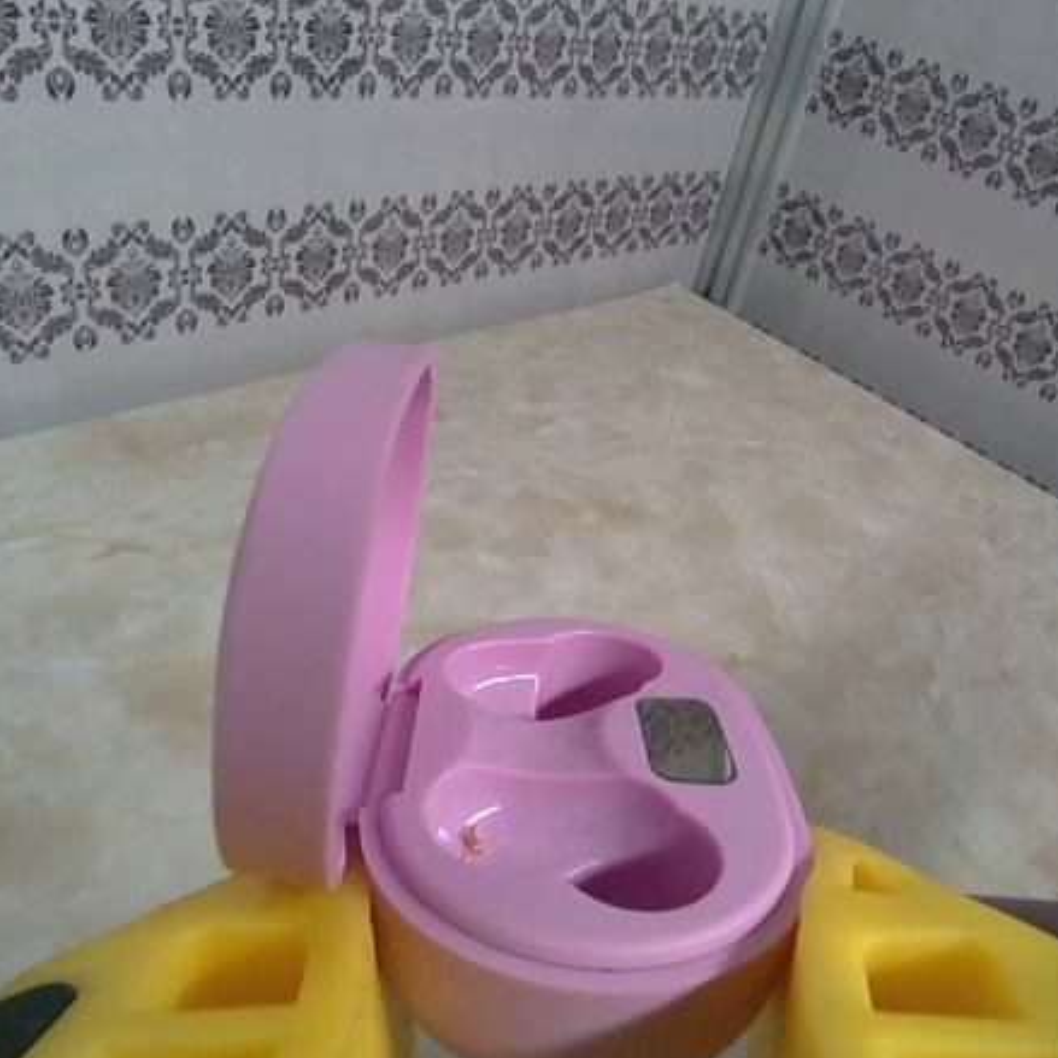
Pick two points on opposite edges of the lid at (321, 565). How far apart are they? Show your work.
True size ≈ 4.3 cm
Edges: (267, 874), (361, 345)
Size in pixels = √((361 − 267)² + (874 − 345)²) = 537 px
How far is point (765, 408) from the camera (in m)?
0.742
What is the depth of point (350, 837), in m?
0.080
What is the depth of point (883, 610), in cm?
56.1
